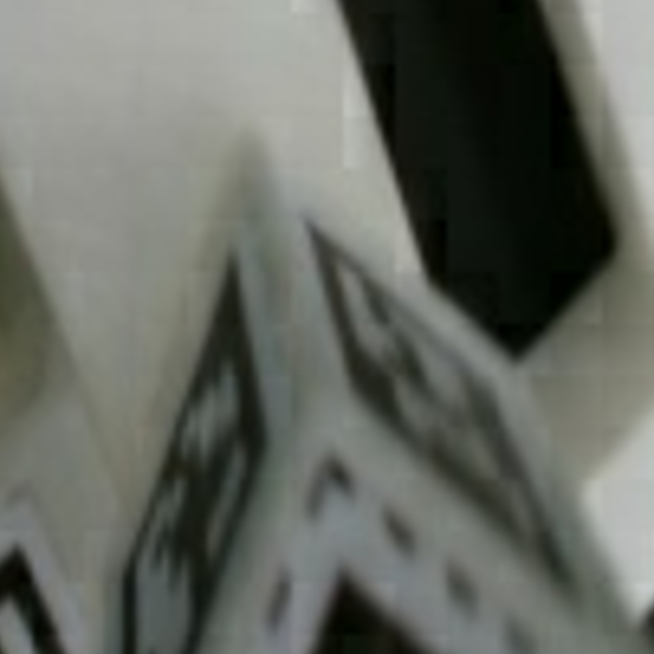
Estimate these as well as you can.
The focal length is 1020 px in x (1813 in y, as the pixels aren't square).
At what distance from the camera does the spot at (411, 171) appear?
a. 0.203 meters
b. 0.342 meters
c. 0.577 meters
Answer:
a
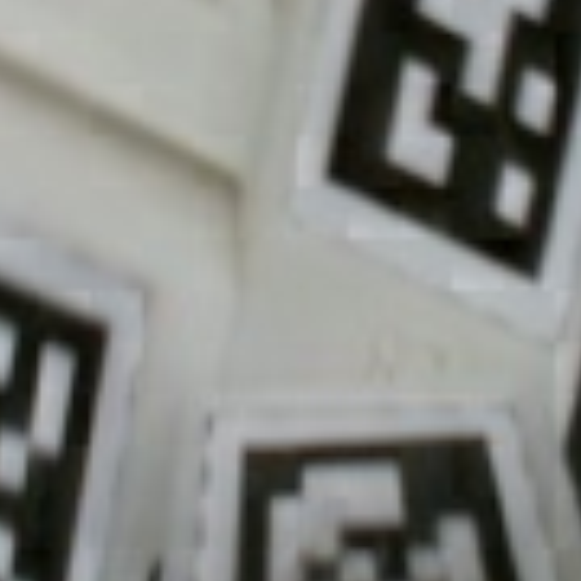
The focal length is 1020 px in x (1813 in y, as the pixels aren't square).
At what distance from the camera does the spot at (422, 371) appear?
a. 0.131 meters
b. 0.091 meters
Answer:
b
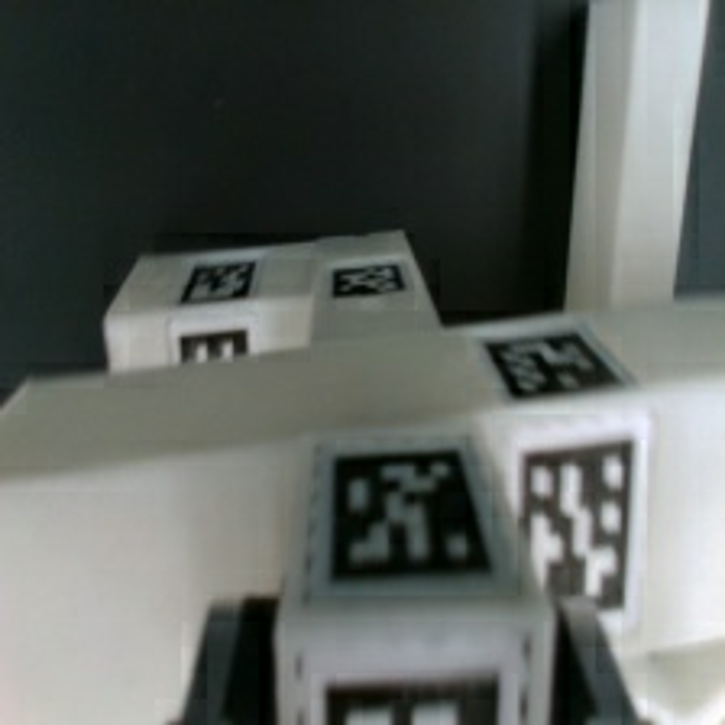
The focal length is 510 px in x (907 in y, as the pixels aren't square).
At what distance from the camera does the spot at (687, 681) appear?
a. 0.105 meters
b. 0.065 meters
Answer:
a
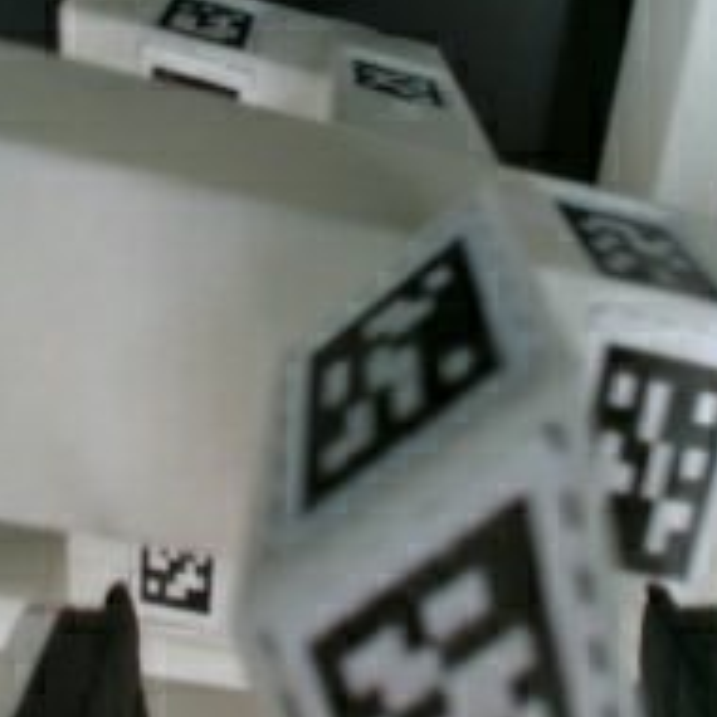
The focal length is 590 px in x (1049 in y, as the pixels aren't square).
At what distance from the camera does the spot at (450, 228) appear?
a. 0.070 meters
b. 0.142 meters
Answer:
a
